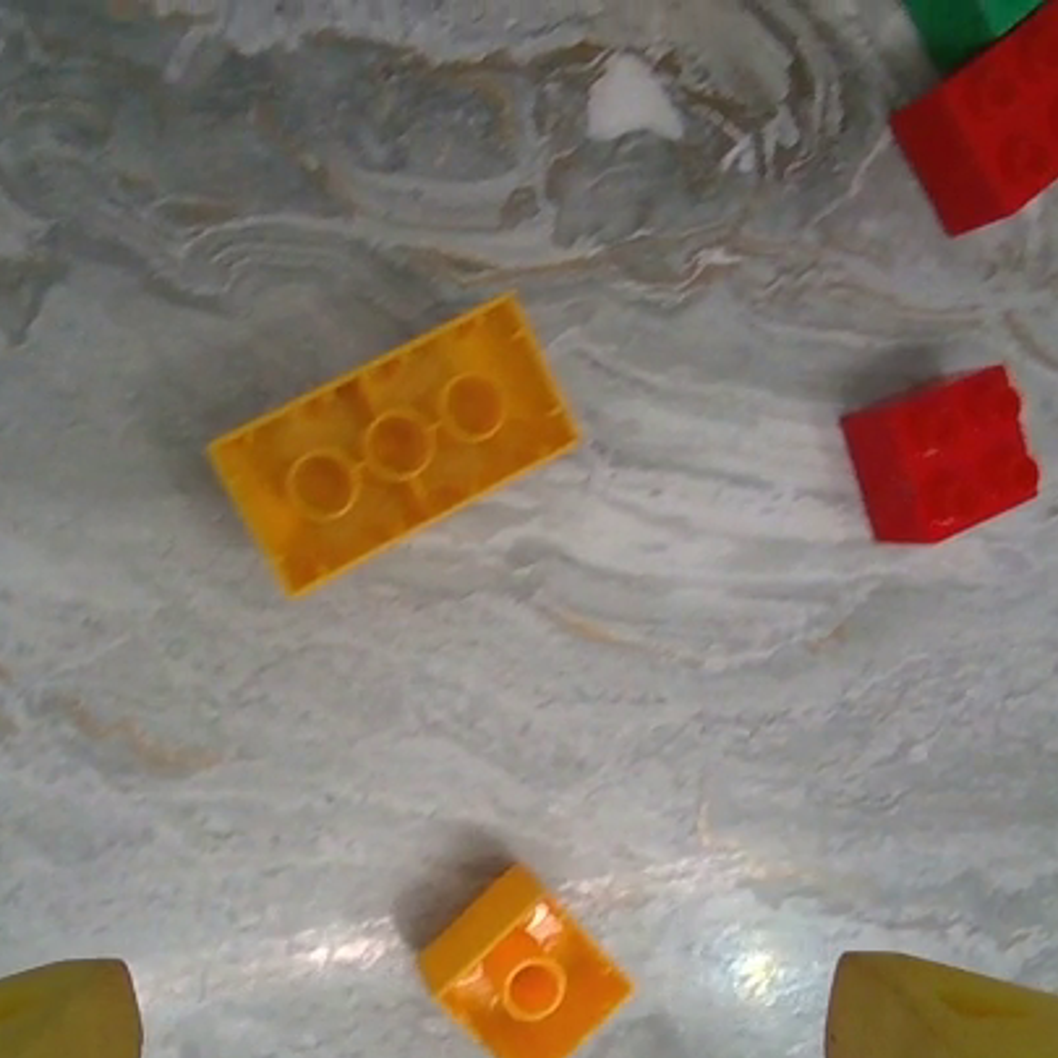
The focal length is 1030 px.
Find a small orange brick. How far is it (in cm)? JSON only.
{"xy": [526, 975], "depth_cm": 21.1}
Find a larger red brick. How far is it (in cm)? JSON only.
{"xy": [1048, 100], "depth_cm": 21.9}
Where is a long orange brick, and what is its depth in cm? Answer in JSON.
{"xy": [393, 440], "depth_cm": 19.3}
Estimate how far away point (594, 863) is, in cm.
23.3
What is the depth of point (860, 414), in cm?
23.1
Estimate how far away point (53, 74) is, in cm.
18.8
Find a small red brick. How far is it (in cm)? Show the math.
Location: (941, 453)
Edge pixels: (923, 387), (964, 530)
Apparent size = sqrt((964 - 923)^2 + (530 - 387)^2) = 149 px
Physical size ≈ 3.3 cm
Distance from the camera = focal length * physical size / apparent size = 1030 * 3.3 / 149 = 22.8 cm
